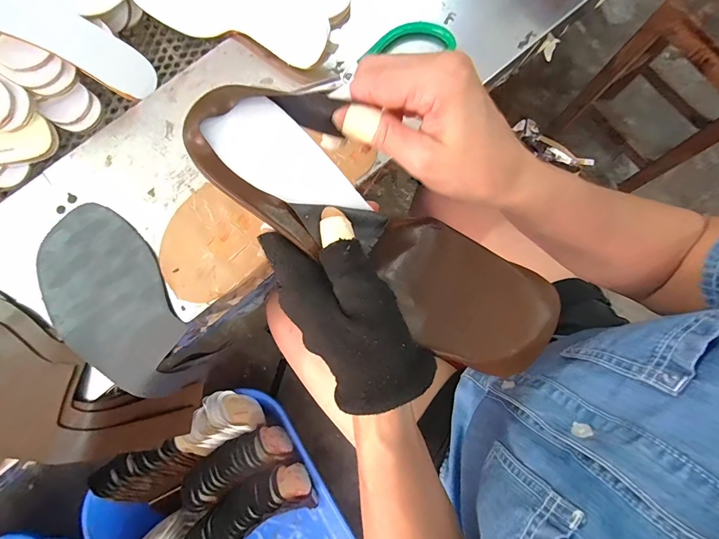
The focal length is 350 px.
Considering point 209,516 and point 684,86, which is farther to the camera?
point 684,86

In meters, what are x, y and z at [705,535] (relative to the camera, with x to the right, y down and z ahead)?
(0.149, 0.115, 0.152)

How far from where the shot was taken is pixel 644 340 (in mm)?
212

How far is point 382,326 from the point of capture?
0.595 ft

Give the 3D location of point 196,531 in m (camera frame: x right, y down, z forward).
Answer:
(-0.334, 0.537, 0.722)

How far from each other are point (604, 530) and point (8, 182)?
597 mm

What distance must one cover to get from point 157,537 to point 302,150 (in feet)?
3.153

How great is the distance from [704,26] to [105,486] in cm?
151.6

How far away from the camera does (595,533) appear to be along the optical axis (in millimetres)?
166

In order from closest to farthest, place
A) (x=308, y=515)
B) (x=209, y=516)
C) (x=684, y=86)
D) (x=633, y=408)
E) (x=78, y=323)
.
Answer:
1. (x=633, y=408)
2. (x=78, y=323)
3. (x=209, y=516)
4. (x=308, y=515)
5. (x=684, y=86)

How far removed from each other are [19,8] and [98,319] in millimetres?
305

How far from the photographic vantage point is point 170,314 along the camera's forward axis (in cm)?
34.5

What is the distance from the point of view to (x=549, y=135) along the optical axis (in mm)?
1122

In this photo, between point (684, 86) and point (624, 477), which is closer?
point (624, 477)

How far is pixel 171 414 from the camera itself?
1.339 feet

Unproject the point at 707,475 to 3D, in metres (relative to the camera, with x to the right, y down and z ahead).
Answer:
(0.162, 0.096, 0.163)

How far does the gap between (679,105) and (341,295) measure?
134.8cm

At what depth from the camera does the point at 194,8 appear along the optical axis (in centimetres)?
40.9

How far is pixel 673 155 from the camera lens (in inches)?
34.18

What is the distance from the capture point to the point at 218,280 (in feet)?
1.153

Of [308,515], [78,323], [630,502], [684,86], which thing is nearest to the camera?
[630,502]

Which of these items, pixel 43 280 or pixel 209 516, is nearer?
pixel 43 280

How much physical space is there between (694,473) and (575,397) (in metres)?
0.068
